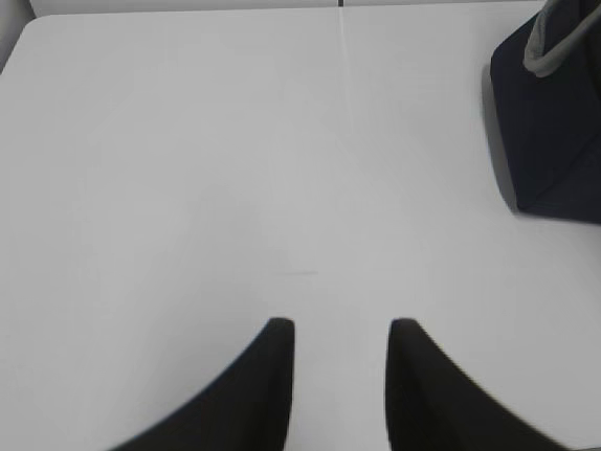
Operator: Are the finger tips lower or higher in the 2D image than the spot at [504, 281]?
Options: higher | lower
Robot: lower
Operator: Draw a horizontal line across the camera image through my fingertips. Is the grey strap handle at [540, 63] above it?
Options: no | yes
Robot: yes
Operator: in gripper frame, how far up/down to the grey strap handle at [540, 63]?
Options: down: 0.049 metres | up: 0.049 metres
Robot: up: 0.049 metres
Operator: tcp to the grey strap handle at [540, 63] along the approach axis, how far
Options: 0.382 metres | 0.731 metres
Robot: 0.382 metres
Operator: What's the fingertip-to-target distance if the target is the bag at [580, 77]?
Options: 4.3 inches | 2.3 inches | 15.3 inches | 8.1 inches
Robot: 15.3 inches
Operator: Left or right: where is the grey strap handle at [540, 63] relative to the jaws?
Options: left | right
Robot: right
